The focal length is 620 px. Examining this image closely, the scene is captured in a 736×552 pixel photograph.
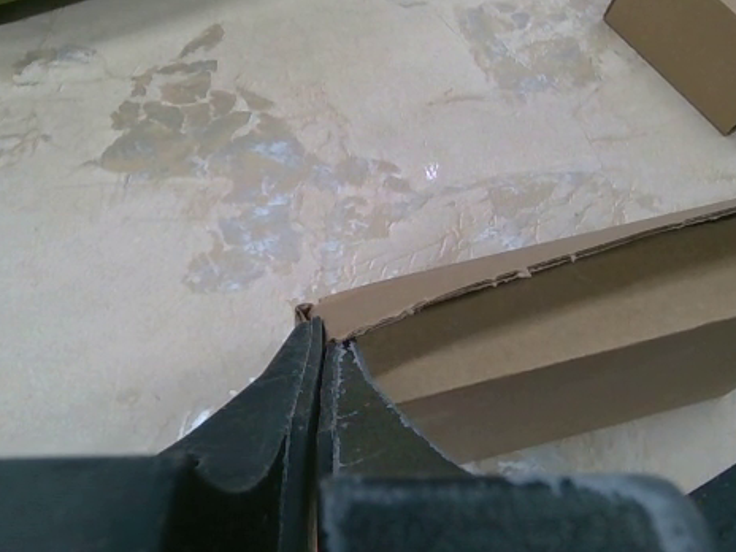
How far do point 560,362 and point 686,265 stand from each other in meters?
0.050

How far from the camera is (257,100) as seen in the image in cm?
34.2

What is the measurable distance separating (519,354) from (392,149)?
0.201 metres

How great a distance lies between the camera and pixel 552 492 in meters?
0.034

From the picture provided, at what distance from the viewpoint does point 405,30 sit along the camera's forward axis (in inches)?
14.80

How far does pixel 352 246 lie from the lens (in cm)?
31.2

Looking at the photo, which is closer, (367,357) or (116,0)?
(367,357)

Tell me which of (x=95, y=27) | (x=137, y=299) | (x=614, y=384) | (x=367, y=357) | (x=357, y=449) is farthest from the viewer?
(x=95, y=27)

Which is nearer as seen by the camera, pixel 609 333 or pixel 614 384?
pixel 609 333

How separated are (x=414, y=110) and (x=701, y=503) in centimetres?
24.2

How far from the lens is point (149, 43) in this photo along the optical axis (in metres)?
0.351

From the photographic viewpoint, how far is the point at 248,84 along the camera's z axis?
0.346 metres

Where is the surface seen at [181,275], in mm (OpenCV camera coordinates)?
(-89, -1, 296)

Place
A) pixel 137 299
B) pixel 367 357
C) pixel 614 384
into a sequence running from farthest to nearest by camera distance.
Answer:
pixel 137 299, pixel 614 384, pixel 367 357

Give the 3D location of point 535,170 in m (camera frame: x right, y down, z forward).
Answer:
(0.093, -0.059, 0.343)

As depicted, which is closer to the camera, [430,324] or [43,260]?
[430,324]

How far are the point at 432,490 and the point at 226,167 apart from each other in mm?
307

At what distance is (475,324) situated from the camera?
0.527 ft

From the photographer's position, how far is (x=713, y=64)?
351 mm

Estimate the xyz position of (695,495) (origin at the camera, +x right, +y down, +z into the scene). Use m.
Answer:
(0.147, 0.098, 0.281)

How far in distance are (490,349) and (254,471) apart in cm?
9.9

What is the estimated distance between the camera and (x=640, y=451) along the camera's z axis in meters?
0.286

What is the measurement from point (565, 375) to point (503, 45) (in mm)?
271
